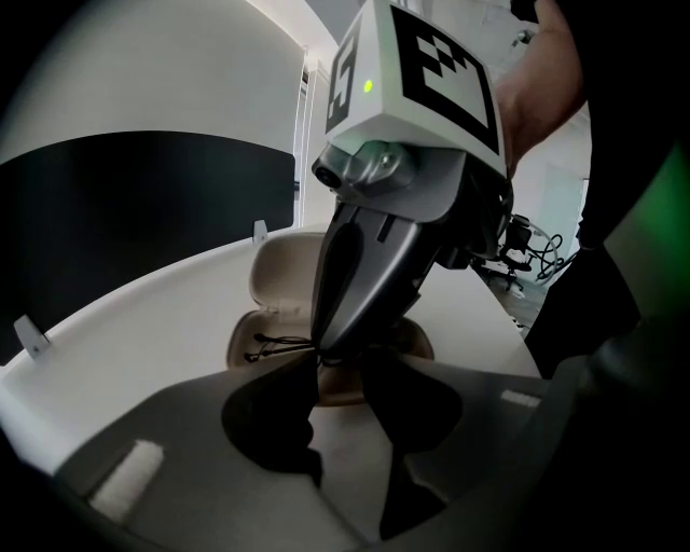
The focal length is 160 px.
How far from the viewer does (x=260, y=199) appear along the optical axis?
392 mm

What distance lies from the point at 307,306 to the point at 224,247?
1.124 ft

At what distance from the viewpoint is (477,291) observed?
0.923ft

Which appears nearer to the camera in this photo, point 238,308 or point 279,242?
point 279,242

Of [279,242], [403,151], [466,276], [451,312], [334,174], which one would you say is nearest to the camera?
[403,151]

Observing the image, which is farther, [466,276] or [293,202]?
[293,202]

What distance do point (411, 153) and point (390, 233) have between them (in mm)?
43

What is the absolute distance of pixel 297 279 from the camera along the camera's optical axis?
0.149m

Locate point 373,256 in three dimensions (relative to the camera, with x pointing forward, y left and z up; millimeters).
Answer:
(94, -19, 11)

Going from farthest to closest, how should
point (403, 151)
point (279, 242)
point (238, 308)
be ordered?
point (238, 308), point (279, 242), point (403, 151)

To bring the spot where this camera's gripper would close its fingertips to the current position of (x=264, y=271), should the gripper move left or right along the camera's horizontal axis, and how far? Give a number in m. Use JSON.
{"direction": "left", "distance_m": 0.080}

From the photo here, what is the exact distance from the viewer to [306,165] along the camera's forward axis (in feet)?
2.842

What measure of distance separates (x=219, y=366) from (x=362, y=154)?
19.8cm

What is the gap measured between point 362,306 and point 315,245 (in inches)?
3.25

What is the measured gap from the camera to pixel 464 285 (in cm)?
30.4

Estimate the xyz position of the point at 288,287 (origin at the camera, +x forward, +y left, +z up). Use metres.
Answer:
(0.145, 0.050, -0.012)

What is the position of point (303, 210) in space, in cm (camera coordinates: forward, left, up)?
(97.9, 24.6, 40.7)

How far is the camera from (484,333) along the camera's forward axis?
179 mm

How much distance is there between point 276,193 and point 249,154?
0.141m

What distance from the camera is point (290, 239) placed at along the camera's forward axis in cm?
14.7

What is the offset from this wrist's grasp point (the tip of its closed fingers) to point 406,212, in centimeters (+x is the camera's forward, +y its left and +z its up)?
(-3.7, -2.4, 8.4)

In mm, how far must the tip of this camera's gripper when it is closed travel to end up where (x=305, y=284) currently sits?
72

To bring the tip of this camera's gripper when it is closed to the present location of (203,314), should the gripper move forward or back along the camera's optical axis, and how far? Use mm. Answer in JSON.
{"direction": "forward", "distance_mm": 53}

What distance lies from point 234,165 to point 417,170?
40.6 centimetres

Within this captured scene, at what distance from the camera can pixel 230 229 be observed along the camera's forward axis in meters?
0.334

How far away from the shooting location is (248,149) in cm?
30.0

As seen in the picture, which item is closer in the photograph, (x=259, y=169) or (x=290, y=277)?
(x=290, y=277)
